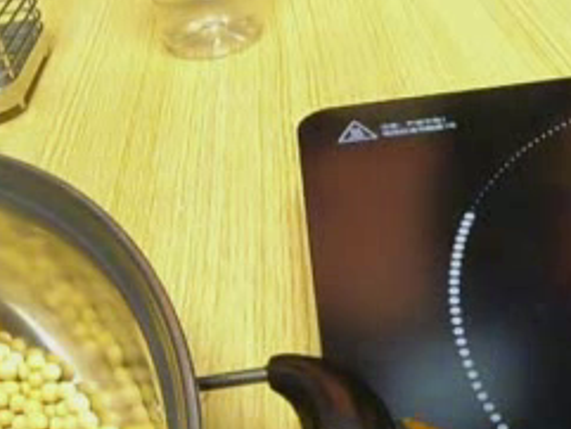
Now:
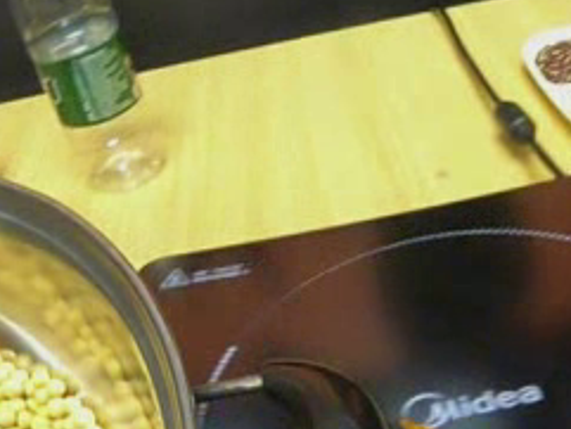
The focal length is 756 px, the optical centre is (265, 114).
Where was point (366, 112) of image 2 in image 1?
out of view
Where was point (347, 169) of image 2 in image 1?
[488, 49]
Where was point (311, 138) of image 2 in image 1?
[435, 18]
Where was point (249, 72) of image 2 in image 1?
out of view
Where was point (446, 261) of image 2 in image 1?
out of view
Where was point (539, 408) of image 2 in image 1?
out of view
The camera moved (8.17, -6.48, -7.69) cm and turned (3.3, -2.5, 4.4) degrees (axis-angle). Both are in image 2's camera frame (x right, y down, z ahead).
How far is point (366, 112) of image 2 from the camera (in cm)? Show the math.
Same point in image 1: out of view, so can't triangulate
Estimated depth ≈ 51.4 cm
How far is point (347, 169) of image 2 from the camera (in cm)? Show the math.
Same point in image 1: (488, 49)
Lens distortion: too large to triangulate
Estimated depth ≈ 45.9 cm
